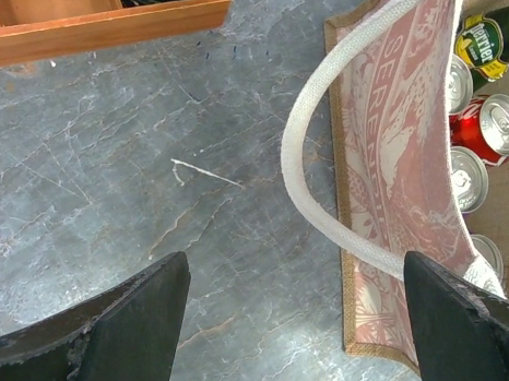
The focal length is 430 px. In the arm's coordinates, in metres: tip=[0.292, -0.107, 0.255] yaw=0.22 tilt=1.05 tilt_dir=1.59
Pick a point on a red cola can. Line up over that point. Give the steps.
Red cola can: at (492, 127)
Going straight down, the gripper lands at: (209, 261)
Error right in the picture ≈ 0.217 m
Error up in the picture ≈ 0.108 m
Picture right, in the arm's axes = (cos(yaw), sin(yaw)) = (cos(0.22), sin(0.22)) = (0.976, 0.218)
Picture up, in the arm's axes = (-sin(yaw), cos(yaw)) = (-0.218, 0.976)
Move = error right × picture right + error up × picture up = 0.217 × (0.976, 0.218) + 0.108 × (-0.218, 0.976) = (0.188, 0.153) m
Target = tip + move = (0.292, -0.107) + (0.188, 0.153) = (0.480, 0.046) m
Length of the move = √(0.188² + 0.153²) = 0.242 m
Lined up before moving (within 0.02 m)? 0.242 ≥ 0.02, so no
